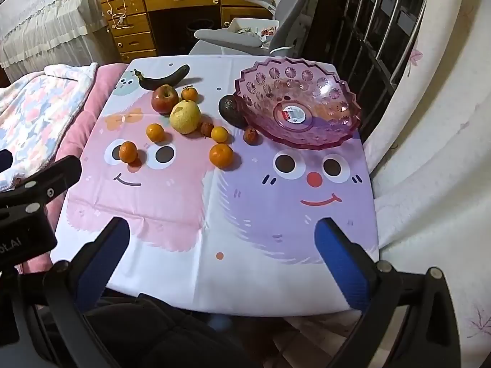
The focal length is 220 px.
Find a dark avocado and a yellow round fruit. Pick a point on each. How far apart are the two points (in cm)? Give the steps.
Dark avocado: at (228, 107), depth ≈ 44.0 cm
Yellow round fruit: at (218, 135), depth ≈ 43.2 cm
Offset across the image ≈ 6.1 cm
Depth offset = 44.0 − 43.2 = 0.8 cm
Straight-line distance = √(offset across the image² + depth offset²) = √(6.1² + 0.8²) = 6.2 cm
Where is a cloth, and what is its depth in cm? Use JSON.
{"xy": [214, 239], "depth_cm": 35.0}
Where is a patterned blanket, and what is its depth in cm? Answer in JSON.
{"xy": [37, 117], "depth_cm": 73.3}
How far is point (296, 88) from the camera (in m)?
0.50
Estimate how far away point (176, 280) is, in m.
0.32
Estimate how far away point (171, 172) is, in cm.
42.1
